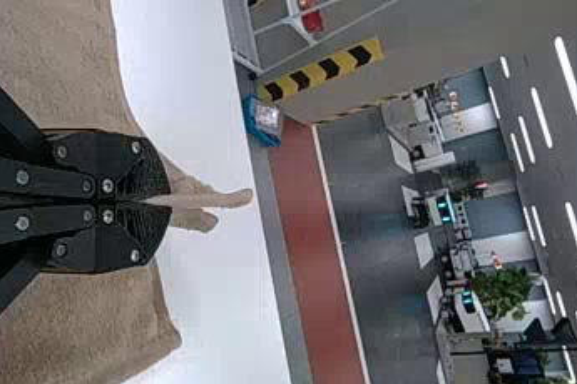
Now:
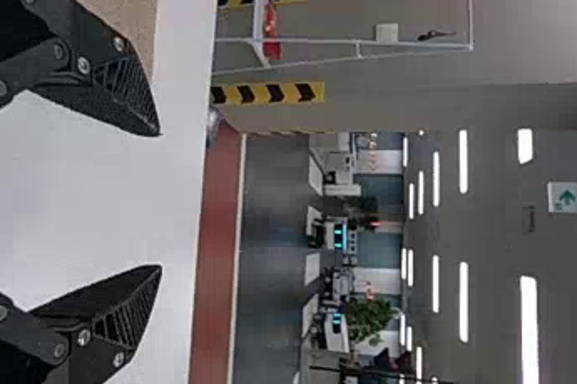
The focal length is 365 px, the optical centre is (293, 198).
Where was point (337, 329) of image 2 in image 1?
[470, 309]
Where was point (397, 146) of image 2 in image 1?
[482, 99]
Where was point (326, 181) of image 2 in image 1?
[414, 157]
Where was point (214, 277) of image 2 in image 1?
[322, 276]
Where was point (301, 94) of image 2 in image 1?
[357, 58]
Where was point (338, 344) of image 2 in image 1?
[476, 324]
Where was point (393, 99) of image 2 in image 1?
[462, 26]
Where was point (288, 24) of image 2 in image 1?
out of view
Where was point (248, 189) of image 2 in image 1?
[333, 181]
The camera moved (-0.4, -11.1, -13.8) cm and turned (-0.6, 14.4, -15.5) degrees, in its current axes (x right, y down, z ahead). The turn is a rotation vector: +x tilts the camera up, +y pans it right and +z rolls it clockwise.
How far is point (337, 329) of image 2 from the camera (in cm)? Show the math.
Match in image 1: (470, 309)
Lens distortion: small
With the camera's turn undone = (470, 309) rotated by (0.6, -14.4, 15.5) degrees = (336, 325)
Disparity in y = 325 − 329 = -4 px, too small to triangulate
Depth ≈ 704.6 cm
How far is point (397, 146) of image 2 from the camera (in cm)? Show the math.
Match in image 1: (482, 99)
Lens distortion: small
With the camera's turn undone = (482, 99) rotated by (0.6, -14.4, 15.5) degrees = (396, 142)
Disparity in y = 142 − 146 = -4 px, too small to triangulate
Depth ≈ 1292.4 cm
